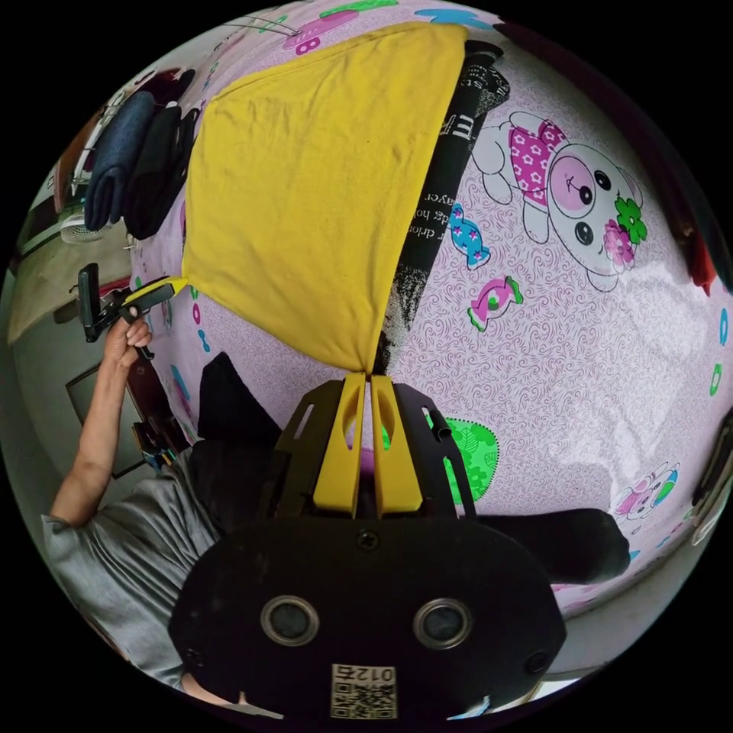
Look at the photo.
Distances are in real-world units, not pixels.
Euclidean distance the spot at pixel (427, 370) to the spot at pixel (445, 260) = 7.9 centimetres
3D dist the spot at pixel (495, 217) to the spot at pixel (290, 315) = 16.5 centimetres
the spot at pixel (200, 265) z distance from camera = 18.9 centimetres
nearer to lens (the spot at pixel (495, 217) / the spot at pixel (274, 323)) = The spot at pixel (495, 217)
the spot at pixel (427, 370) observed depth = 15.8 centimetres
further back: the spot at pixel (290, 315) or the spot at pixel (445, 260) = The spot at pixel (290, 315)
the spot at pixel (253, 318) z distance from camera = 18.9 centimetres
